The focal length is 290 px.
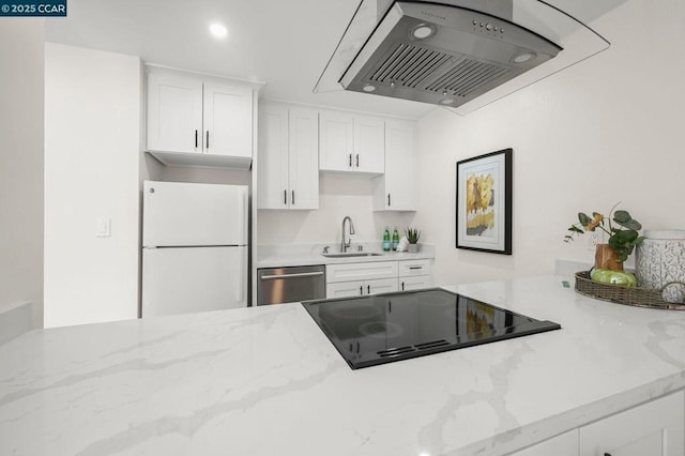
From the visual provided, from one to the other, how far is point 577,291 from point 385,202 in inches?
79.5

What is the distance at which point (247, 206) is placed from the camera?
8.02 ft

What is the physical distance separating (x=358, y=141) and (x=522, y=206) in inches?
66.0

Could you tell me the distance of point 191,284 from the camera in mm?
2107

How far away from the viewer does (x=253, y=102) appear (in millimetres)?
2471

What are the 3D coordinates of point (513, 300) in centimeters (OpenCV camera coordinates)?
(71, 30, 121)

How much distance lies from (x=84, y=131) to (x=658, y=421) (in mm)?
3015

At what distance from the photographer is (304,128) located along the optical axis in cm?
287

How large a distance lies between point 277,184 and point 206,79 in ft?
3.31

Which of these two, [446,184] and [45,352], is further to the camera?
[446,184]

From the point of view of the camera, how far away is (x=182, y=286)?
2.09m

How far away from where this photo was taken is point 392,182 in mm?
3203

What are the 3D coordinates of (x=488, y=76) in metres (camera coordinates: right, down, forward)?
(0.53, -0.55, 1.05)

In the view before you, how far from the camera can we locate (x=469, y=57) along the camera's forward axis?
921mm

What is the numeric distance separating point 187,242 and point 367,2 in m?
1.90

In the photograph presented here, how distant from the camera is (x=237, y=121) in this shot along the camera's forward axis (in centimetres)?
241

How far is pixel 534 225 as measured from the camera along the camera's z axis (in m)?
2.00

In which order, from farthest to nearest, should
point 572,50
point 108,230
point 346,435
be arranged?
point 108,230 → point 572,50 → point 346,435

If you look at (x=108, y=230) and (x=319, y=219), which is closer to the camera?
(x=108, y=230)

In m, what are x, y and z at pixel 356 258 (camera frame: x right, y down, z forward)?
(0.13, 0.28, 2.72)

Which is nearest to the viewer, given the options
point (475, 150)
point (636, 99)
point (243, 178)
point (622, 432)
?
point (622, 432)

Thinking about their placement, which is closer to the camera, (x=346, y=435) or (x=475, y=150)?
(x=346, y=435)

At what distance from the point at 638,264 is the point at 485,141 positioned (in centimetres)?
139
